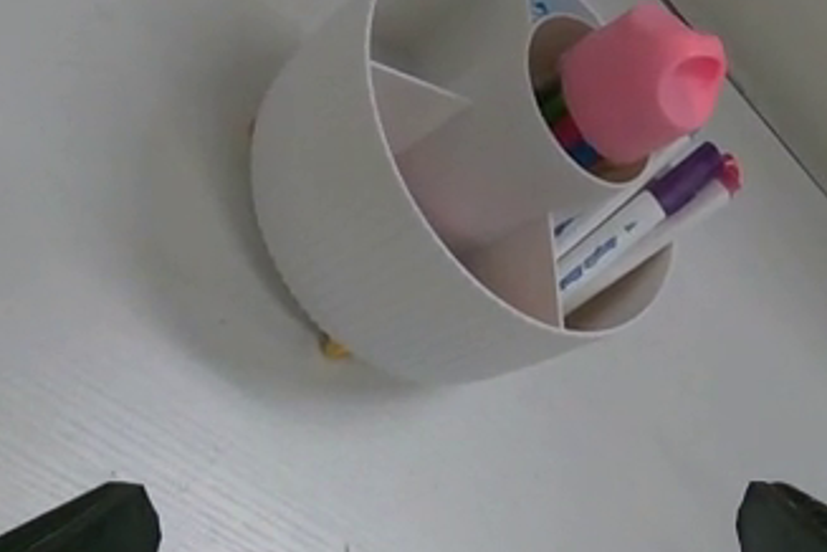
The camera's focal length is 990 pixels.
Is the pink cylinder on the gripper's right or left side?
(A) left
(B) right
-> (B) right
Moving forward 30 centimeters along where it's aimed, does the hand stay short of the pens?
(A) No
(B) Yes
-> (A) No
Is the pens on the gripper's right or left side?
(A) right
(B) left
-> (A) right
Measured only along the gripper's pointing direction, how far away from the fingertips is the pink cylinder?
(A) 10.4 centimeters
(B) 6.3 centimeters
(C) 28.9 centimeters
(D) 17.4 centimeters
-> (D) 17.4 centimeters
